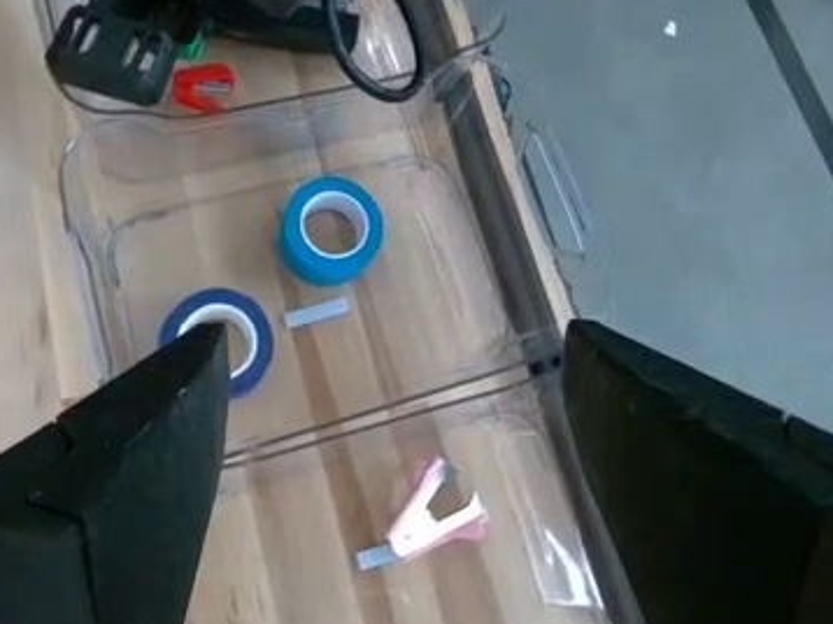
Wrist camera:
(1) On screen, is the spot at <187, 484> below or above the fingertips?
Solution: Below
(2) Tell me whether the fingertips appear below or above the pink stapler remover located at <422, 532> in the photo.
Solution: Above
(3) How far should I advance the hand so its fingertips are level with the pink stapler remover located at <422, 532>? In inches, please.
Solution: Around 9.2 in
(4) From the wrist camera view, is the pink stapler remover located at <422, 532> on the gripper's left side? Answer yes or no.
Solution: No
